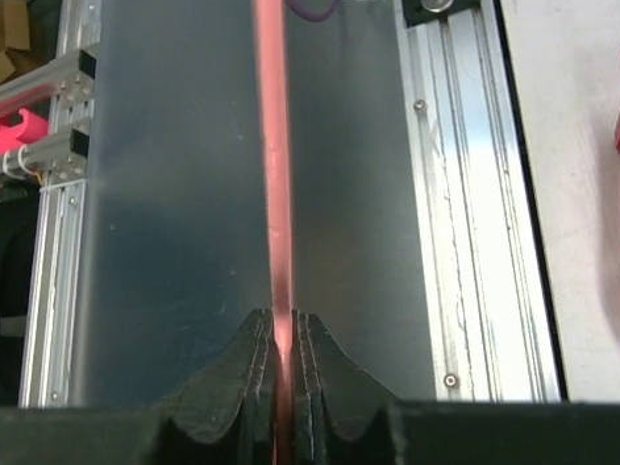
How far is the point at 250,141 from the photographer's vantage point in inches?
21.74

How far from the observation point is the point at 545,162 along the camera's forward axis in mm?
416

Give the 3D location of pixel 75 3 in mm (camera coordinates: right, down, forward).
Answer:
(-351, -343, 764)

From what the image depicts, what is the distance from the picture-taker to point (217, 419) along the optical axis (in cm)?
6.9

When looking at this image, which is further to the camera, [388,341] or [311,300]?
[311,300]

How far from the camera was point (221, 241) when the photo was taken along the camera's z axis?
21.06 inches

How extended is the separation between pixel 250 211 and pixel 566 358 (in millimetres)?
310

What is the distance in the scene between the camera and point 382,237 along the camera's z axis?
1.507ft

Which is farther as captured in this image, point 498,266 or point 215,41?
point 215,41

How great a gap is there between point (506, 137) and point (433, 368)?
0.20 metres

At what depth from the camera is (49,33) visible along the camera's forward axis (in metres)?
2.18

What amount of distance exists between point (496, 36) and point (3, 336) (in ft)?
2.89

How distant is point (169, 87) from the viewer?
0.63 metres

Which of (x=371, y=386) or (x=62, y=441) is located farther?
(x=371, y=386)

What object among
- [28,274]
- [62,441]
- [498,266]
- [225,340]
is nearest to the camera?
[62,441]

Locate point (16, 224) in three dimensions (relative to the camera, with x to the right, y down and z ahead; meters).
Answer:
(-0.442, -0.012, 0.758)

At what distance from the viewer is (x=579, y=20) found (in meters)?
0.43

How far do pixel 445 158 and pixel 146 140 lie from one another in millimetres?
361

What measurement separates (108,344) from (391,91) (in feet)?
1.32

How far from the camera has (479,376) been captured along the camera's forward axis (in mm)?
395

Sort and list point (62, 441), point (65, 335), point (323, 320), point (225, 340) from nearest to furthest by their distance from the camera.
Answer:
point (62, 441)
point (323, 320)
point (225, 340)
point (65, 335)

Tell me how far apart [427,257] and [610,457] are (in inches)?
16.30

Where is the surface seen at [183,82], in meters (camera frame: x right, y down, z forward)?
(-0.152, -0.180, 0.621)
